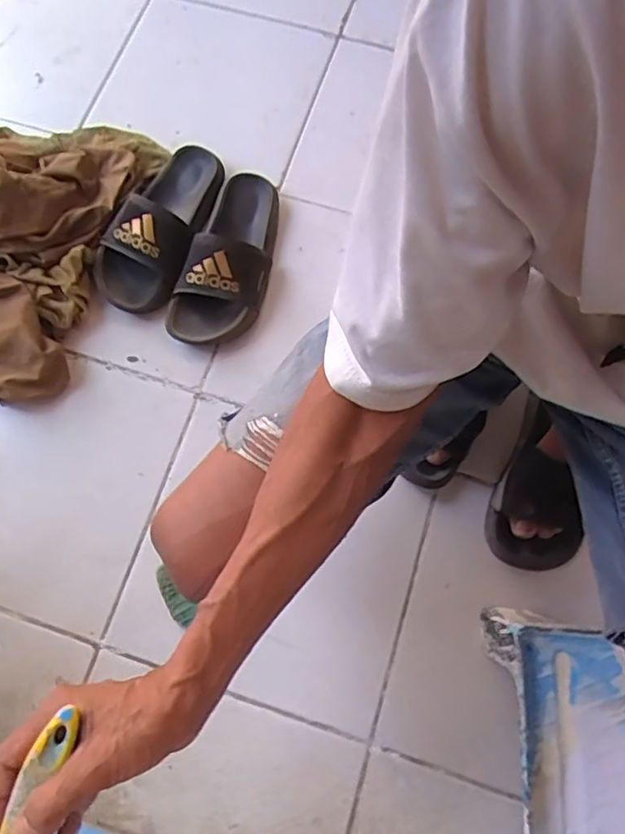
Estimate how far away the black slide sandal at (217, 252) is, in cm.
77.1
